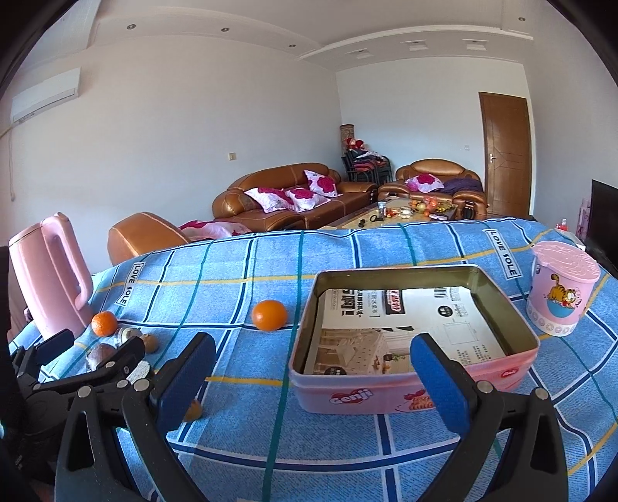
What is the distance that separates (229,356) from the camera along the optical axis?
223mm

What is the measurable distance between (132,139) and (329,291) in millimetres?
2434

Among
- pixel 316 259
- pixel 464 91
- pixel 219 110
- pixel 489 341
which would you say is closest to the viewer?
pixel 489 341

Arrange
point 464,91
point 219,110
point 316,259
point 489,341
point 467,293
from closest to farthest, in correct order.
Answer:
point 489,341, point 467,293, point 316,259, point 219,110, point 464,91

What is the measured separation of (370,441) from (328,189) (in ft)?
10.06

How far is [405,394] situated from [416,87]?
14.960 ft

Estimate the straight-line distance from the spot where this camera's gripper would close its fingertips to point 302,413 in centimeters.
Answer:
8.8

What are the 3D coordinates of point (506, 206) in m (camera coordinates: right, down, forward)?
(3.292, -1.016, 2.919)

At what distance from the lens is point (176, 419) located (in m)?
0.06

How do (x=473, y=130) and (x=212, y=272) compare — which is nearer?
(x=212, y=272)

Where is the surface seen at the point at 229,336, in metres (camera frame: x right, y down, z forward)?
(-0.094, 0.081, 0.252)

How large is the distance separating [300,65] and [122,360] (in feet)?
14.25

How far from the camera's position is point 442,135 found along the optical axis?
307.8cm

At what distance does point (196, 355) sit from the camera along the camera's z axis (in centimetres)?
8.3

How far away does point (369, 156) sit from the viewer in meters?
3.54

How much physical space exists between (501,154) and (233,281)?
436.6cm

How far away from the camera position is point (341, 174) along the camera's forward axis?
4025mm

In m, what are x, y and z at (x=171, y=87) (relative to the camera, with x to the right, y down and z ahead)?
(-1.469, -1.874, 1.616)

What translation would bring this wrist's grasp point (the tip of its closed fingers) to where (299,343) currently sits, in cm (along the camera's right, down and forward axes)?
(-1.1, 2.4, 5.0)

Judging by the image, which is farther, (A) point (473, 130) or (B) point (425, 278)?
(A) point (473, 130)

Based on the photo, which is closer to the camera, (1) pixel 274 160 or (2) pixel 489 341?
(2) pixel 489 341

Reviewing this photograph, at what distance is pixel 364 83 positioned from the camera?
337.5 centimetres

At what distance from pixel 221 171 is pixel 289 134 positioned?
1.28 m

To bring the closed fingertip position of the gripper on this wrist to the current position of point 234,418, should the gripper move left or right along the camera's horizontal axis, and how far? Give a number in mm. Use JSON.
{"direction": "left", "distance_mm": 64}

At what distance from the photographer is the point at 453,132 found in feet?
9.70

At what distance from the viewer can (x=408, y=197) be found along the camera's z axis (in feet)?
9.31

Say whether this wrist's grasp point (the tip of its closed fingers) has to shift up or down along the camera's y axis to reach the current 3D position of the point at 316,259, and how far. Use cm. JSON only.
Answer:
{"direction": "up", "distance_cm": 4.6}
